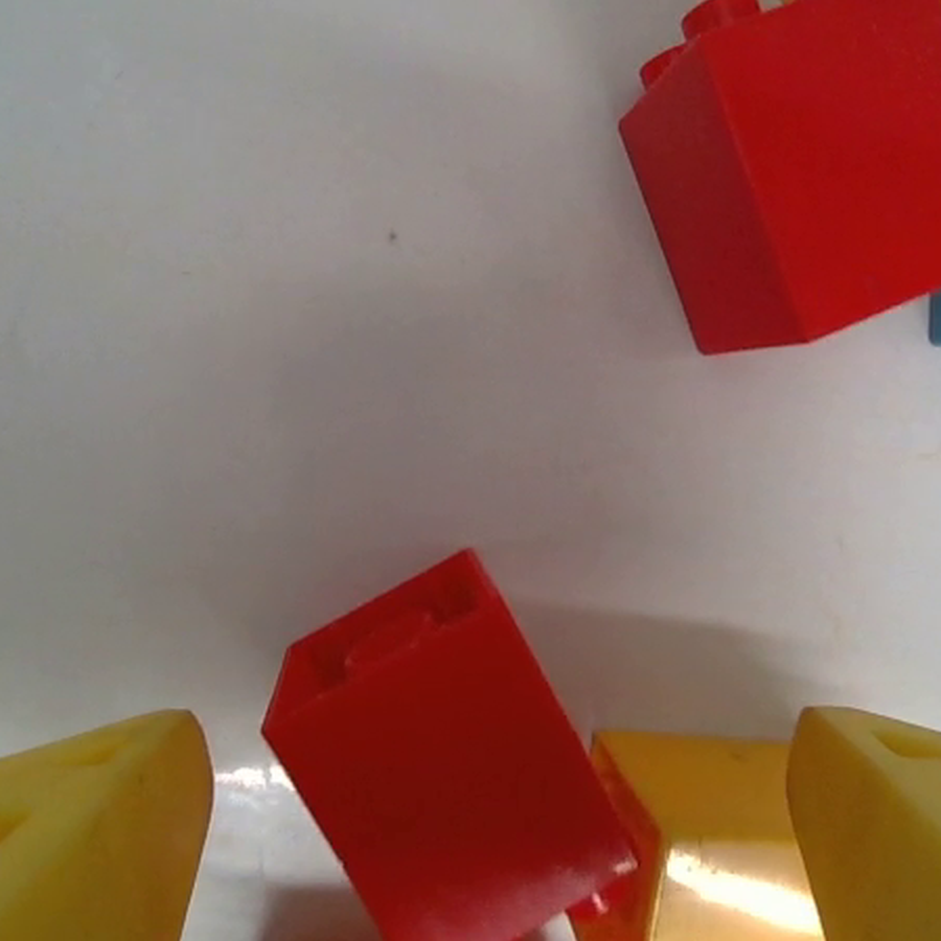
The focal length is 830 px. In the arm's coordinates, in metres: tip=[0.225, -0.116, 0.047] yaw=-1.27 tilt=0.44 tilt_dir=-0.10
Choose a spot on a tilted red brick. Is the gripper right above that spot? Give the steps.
Tilted red brick: pixel (444, 762)
Where the gripper would land: (494, 746)
Gap right in the picture ≈ -0.006 m
Gap up in the picture ≈ -0.001 m
Picture right, in the arm's axes = (cos(yaw), sin(yaw)) = (cos(-1.27), sin(-1.27)) = (0.296, -0.955)
Picture up, in the arm's axes = (-sin(yaw), cos(yaw)) = (0.955, 0.296)
Move = gap right * picture right + gap up * picture up = -0.006 * (0.296, -0.955) + (-0.001) * (0.955, 0.296) = (-0.003, 0.005) m
Goal = tip + move = (0.225, -0.116) + (-0.003, 0.005) = (0.222, -0.111) m
Distance to move = sqrt((-0.003)^2 + 0.005^2) = 0.006 m
Lined up (within 0.02 m)? 0.006 < 0.02, so yes
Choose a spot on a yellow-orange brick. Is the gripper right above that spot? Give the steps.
Yellow-orange brick: pixel (693, 835)
Where the gripper would land: (494, 746)
Gap right in the picture ≈ 0.025 m
Gap up in the picture ≈ -0.013 m
Picture right, in the arm's axes = (cos(yaw), sin(yaw)) = (cos(-1.27), sin(-1.27)) = (0.296, -0.955)
Picture up, in the arm's axes = (-sin(yaw), cos(yaw)) = (0.955, 0.296)
Move = gap right * picture right + gap up * picture up = 0.025 * (0.296, -0.955) + (-0.013) * (0.955, 0.296) = (-0.005, -0.028) m
Goal = tip + move = (0.225, -0.116) + (-0.005, -0.028) = (0.220, -0.144) m
Distance to move = sqrt((-0.005)^2 + (-0.028)^2) = 0.028 m
Lined up (within 0.02 m)? 0.028 >= 0.02, so no
